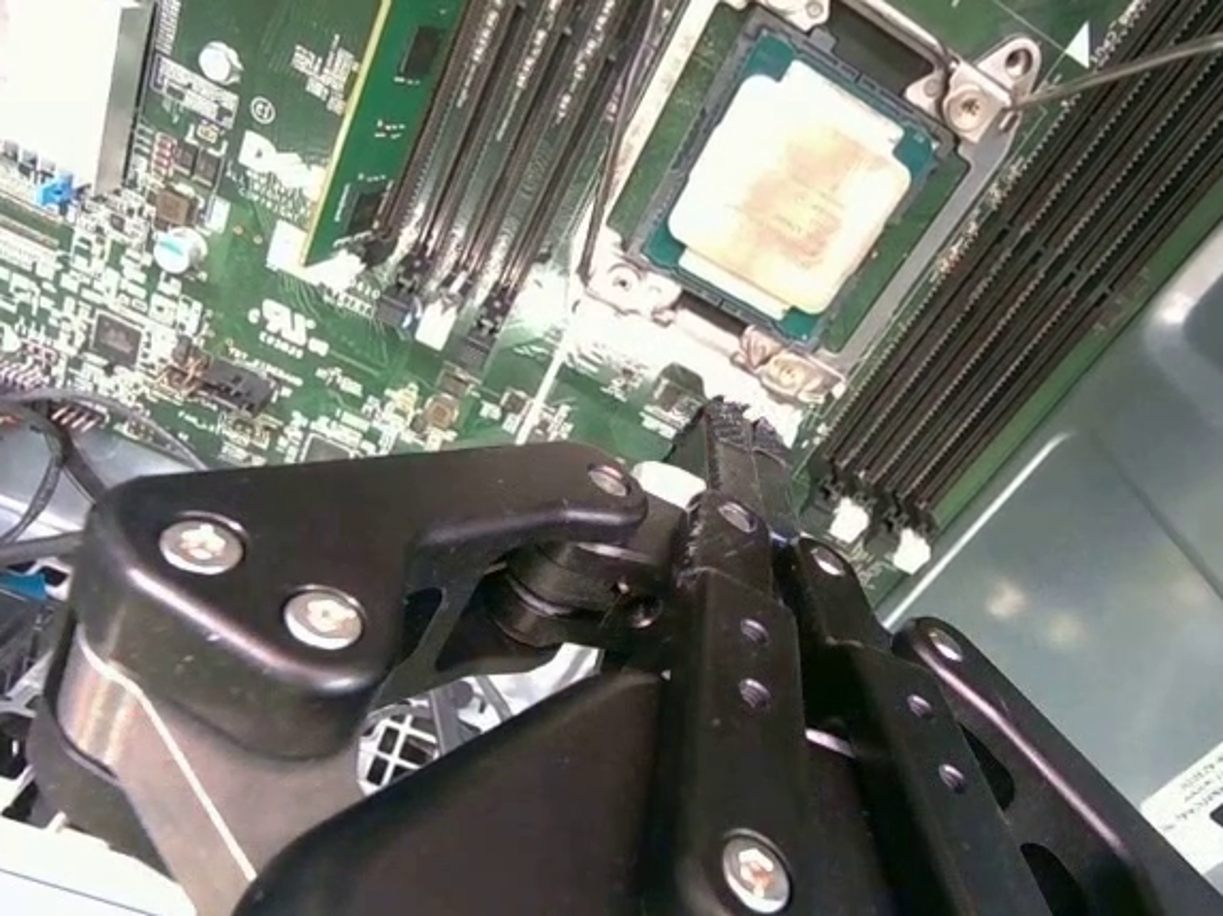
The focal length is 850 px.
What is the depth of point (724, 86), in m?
0.179
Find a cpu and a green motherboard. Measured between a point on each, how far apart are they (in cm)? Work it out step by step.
Cpu: pixel (797, 180), depth ≈ 18.4 cm
Green motherboard: pixel (310, 257), depth ≈ 17.1 cm
Difference in the image plane ≈ 10.2 cm
Depth difference = 18.4 − 17.1 = 1.3 cm
Distance = √(difference in the image plane² + depth difference²) = √(10.2² + 1.3²) = 10.3 cm
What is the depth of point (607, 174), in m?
0.190
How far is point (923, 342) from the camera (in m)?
0.209
